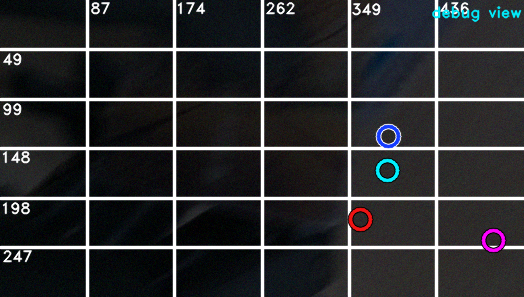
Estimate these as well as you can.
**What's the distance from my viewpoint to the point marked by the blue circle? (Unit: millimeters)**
197

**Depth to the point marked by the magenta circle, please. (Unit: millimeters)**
213

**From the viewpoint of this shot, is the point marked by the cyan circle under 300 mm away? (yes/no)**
Yes

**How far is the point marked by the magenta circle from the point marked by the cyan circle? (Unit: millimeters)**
55

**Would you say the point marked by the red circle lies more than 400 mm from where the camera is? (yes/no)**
No

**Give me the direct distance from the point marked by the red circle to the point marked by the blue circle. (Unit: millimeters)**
34

